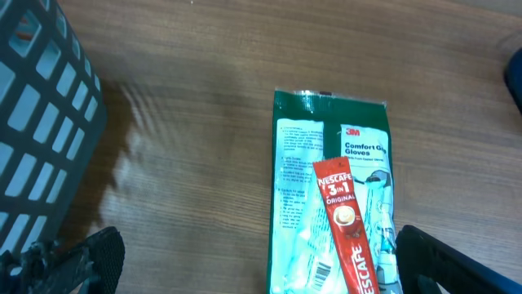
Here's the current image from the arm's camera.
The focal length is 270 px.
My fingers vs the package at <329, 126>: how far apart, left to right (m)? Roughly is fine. 0.07 m to the right.
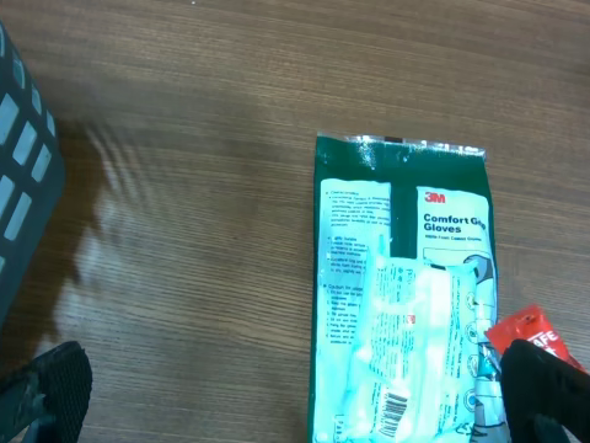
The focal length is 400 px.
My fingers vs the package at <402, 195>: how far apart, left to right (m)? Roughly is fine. 0.07 m to the right.
